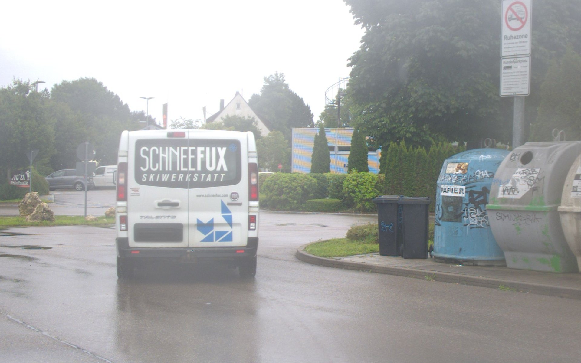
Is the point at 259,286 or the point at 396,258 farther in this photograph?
the point at 396,258

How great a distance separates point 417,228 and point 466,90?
3.59 m

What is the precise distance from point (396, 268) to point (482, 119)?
5.14 meters

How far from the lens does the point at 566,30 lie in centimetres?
1805

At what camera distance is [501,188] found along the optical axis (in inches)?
546

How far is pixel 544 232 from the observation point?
1300cm

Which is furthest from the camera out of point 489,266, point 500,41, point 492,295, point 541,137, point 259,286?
point 500,41

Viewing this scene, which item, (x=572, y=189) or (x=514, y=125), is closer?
(x=572, y=189)

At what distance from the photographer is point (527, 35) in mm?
15800

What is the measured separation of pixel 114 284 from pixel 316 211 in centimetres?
3162

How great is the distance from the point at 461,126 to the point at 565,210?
19.9 ft

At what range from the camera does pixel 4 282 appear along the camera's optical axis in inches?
514

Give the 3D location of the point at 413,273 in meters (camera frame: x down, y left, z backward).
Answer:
(1.27, -1.67, -13.88)

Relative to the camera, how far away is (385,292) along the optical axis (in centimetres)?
1240

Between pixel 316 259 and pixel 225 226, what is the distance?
11.4 ft

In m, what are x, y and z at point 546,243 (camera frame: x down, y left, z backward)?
(0.82, -3.26, -13.12)

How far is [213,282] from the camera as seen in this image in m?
13.3

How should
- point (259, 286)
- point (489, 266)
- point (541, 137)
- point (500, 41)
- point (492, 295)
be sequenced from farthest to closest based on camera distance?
1. point (500, 41)
2. point (541, 137)
3. point (489, 266)
4. point (259, 286)
5. point (492, 295)

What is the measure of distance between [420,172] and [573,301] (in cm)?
3243

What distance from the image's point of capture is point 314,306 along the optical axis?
435 inches

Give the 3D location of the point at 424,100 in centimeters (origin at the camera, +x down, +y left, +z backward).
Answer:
(-133, -235, -1795)

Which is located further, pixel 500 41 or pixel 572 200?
pixel 500 41

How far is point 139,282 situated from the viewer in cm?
1262
